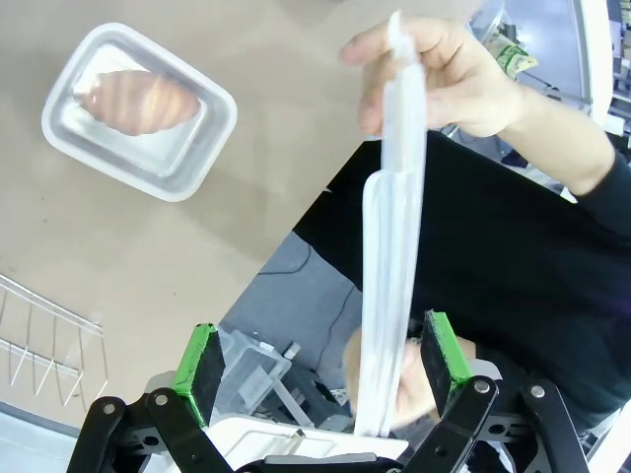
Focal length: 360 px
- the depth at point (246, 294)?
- It's roughly 171.8 cm from the lens.
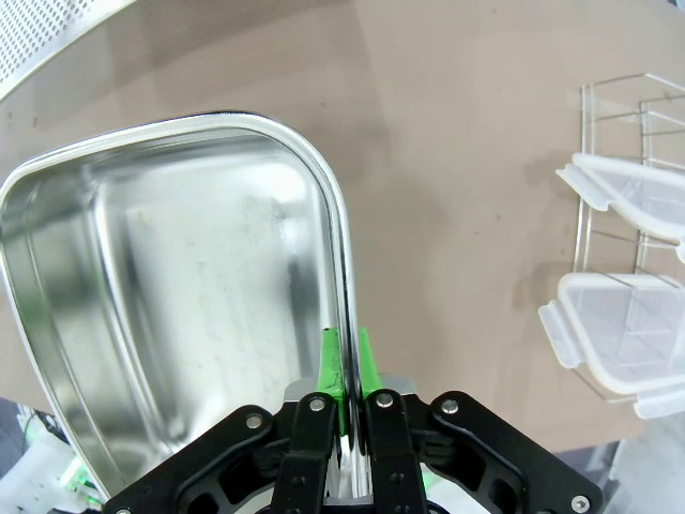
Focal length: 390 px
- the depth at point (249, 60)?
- It's roughly 32.5 cm from the lens.
